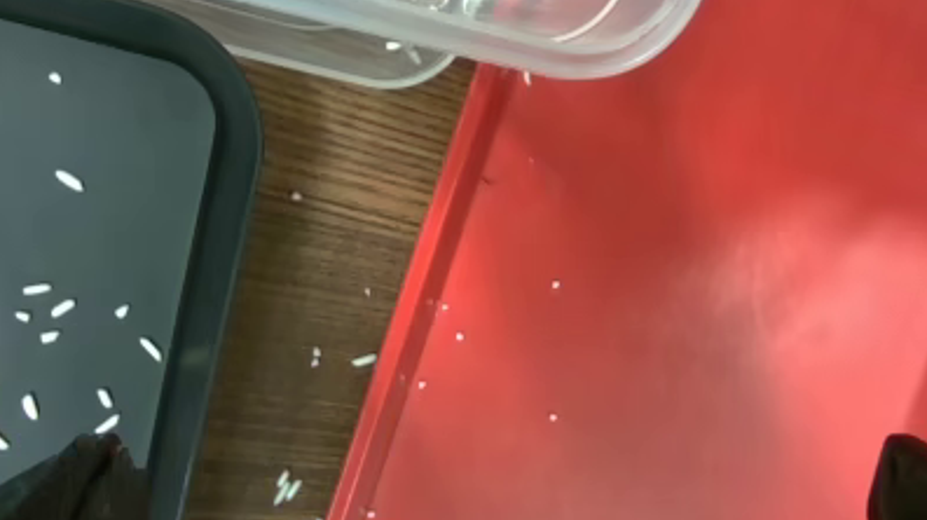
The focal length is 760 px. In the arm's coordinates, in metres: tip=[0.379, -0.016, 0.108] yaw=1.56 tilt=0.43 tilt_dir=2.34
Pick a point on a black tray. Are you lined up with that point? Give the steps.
Black tray: at (141, 122)
Spot straight below the gripper: (368, 264)
Gap right in the image ≈ -0.053 m
Gap up in the image ≈ 0.038 m
Image right, in the arm's axes = (cos(yaw), sin(yaw)) = (cos(1.56), sin(1.56)) = (0.011, 1.000)
Image up, in the arm's axes = (-sin(yaw), cos(yaw)) = (-1.000, 0.011)
Move = gap right × image right + gap up × image up = -0.053 × (0.011, 1.000) + 0.038 × (-1.000, 0.011) = (-0.039, -0.053) m
New position = tip + move = (0.379, -0.016) + (-0.039, -0.053) = (0.340, -0.069) m
Distance to move = √((-0.039)² + (-0.053)²) = 0.066 m
Lined up (within 0.02 m)? 0.066 ≥ 0.02, so no
